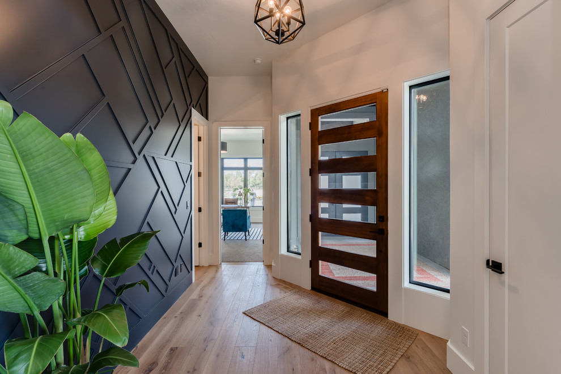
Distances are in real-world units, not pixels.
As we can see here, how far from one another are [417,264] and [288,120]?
227cm

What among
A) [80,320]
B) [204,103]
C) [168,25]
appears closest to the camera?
[80,320]

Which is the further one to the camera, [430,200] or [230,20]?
[230,20]

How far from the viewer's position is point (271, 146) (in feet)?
13.3

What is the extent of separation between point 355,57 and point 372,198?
4.77ft

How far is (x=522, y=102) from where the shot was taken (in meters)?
1.24

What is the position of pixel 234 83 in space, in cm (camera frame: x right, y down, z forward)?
(-72, -165, 417)

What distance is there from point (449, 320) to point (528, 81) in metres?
1.71

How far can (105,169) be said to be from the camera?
40.7 inches

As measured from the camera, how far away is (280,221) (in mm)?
3561

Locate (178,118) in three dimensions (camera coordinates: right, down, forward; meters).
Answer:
(-1.16, -0.78, 2.98)

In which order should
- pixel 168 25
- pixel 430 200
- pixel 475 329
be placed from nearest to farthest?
pixel 475 329 < pixel 430 200 < pixel 168 25

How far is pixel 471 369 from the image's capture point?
1581 millimetres

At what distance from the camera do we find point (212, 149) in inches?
165

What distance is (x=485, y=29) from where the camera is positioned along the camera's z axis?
148 cm

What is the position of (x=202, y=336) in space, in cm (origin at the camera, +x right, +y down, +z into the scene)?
(-66, 125, 221)

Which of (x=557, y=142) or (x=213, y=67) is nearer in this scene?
(x=557, y=142)

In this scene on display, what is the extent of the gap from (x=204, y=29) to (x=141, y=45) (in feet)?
3.13

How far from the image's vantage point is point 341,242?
290 centimetres

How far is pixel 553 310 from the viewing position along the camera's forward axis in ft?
3.58

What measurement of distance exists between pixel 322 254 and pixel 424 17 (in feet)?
8.11

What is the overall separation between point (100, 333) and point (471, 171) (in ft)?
6.57

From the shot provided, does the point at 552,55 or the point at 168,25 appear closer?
the point at 552,55
